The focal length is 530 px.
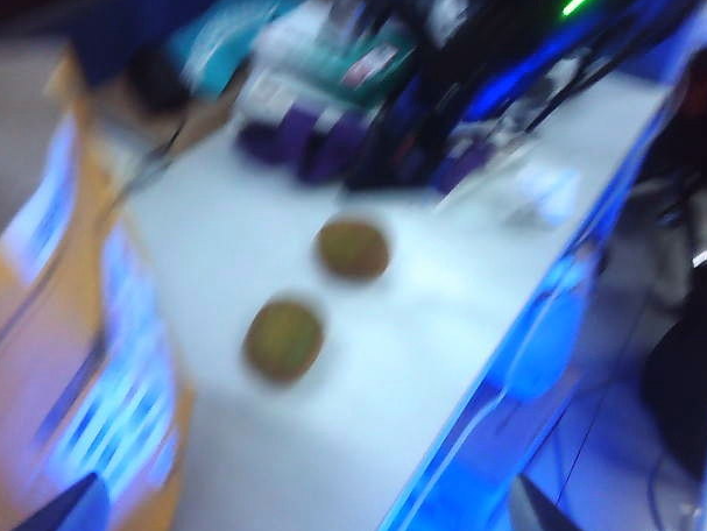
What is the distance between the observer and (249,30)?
2.310 ft

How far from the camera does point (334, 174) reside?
1.875 ft

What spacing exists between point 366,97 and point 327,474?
37.1 cm

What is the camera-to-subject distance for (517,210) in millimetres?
533

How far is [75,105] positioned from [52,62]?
0.018 meters

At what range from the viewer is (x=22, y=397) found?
173 millimetres

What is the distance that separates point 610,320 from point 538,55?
1239 millimetres

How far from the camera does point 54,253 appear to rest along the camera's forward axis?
177mm

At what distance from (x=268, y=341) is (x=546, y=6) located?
0.280 m

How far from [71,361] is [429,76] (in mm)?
265

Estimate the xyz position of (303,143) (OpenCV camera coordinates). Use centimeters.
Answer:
(-5.2, -12.8, 55.5)

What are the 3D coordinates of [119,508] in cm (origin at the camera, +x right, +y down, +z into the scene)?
(-11.7, 12.2, 26.6)

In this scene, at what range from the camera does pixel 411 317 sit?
1.511 ft

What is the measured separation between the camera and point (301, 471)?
1.234ft

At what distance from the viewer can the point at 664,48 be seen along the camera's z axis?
635 millimetres

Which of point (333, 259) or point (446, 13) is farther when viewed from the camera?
point (333, 259)

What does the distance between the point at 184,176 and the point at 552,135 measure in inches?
16.98

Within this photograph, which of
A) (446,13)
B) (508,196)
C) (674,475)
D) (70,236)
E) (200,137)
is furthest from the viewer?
(674,475)

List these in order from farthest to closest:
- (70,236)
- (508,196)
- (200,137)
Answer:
(200,137)
(508,196)
(70,236)

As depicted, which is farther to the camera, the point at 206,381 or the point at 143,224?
the point at 143,224

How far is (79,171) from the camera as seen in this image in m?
0.209

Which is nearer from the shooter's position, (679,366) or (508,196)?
(508,196)

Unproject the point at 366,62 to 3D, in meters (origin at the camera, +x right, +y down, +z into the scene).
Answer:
(0.013, -0.213, 0.558)
